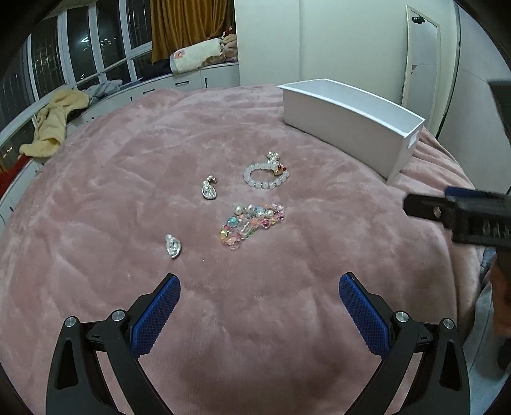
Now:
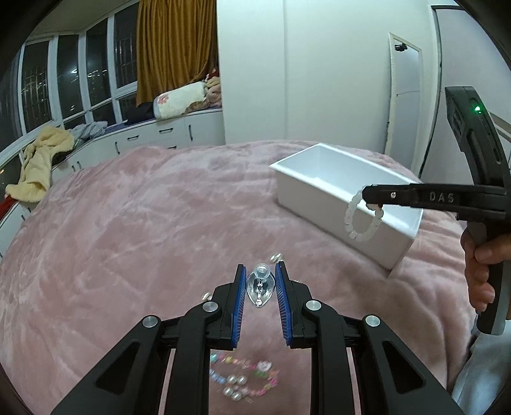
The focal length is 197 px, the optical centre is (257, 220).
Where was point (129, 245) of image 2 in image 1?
[145, 150]
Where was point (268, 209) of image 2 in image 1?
[274, 124]
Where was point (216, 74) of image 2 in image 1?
[233, 31]
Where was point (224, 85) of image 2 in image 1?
[239, 41]
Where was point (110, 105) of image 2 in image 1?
[124, 65]
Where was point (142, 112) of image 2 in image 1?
[158, 68]
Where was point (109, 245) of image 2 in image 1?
[125, 153]
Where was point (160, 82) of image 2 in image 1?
[176, 41]
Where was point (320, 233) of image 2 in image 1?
[321, 142]
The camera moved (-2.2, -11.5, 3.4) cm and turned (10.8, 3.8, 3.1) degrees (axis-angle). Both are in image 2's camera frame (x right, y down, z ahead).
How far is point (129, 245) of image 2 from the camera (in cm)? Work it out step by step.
Match in image 1: (145, 150)
Lens distortion: too large to triangulate
Depth by eye ≈ 31.5 cm
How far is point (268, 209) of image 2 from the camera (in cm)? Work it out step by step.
Match in image 1: (274, 124)
Lens distortion: too large to triangulate
Depth by eye ≈ 41.4 cm
